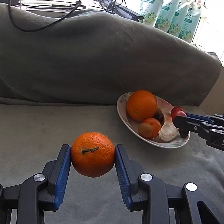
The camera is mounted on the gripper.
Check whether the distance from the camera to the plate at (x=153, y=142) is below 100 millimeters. no
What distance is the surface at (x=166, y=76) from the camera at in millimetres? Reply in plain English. The surface at (x=166, y=76) has a depth from the camera of 368 millimeters.
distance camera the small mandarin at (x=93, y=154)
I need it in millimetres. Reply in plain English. The small mandarin at (x=93, y=154) is at a depth of 103 millimeters.
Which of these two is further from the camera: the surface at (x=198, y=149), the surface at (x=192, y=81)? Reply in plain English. Depth comparison of the surface at (x=198, y=149) and the surface at (x=192, y=81): the farther is the surface at (x=192, y=81).
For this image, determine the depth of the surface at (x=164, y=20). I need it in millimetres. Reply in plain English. The camera is separated from the surface at (x=164, y=20) by 449 millimeters.
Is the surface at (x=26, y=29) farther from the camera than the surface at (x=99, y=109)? no
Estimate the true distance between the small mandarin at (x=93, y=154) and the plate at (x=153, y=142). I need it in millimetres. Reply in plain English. From the small mandarin at (x=93, y=154) to the plate at (x=153, y=142) it is 195 millimeters.
